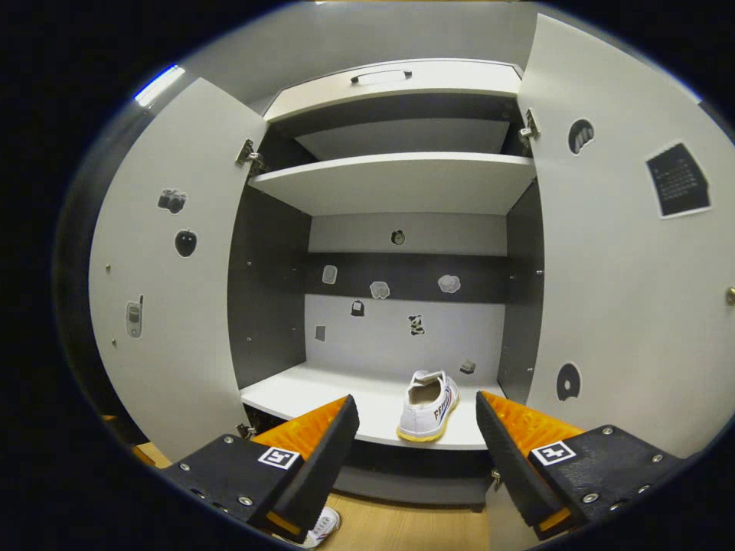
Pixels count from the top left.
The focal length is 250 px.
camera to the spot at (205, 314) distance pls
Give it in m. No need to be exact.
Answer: 0.32 meters
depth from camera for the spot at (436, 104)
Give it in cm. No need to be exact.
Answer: 32 centimeters
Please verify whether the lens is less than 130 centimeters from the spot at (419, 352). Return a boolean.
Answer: True
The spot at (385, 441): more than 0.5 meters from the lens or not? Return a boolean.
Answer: False
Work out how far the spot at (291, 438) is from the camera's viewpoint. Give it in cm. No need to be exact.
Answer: 9 centimeters
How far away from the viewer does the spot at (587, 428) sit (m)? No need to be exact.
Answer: 0.08 meters
